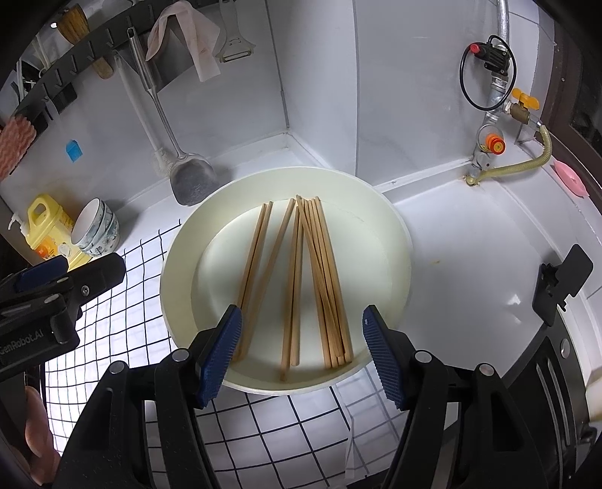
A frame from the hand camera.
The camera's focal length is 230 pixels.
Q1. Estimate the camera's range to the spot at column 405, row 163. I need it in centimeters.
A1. about 31.8 centimeters

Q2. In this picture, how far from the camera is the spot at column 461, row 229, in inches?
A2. about 12.7 inches

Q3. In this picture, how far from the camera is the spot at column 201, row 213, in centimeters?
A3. about 30.1 centimeters

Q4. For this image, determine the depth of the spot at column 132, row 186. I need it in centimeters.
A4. about 40.1 centimeters

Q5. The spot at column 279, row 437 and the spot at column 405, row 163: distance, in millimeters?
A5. about 413 millimeters

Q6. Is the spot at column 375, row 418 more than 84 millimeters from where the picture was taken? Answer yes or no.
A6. yes

